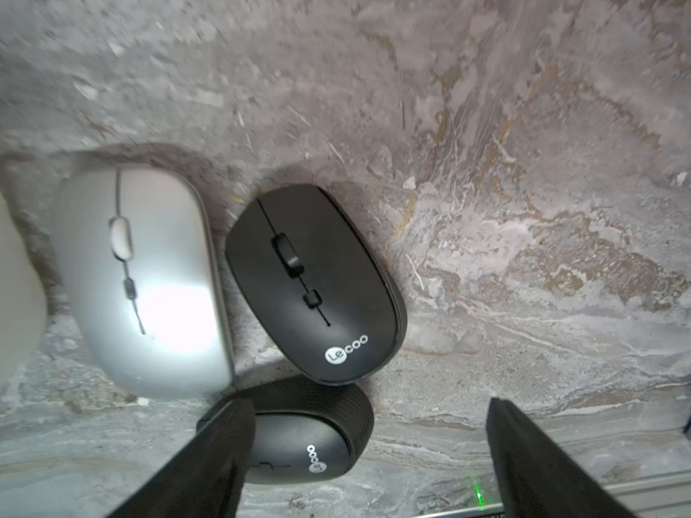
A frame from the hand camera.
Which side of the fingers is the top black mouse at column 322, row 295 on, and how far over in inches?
0.9 inches to the left
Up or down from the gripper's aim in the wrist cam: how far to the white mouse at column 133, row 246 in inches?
1.4 inches up
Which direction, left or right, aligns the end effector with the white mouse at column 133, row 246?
left
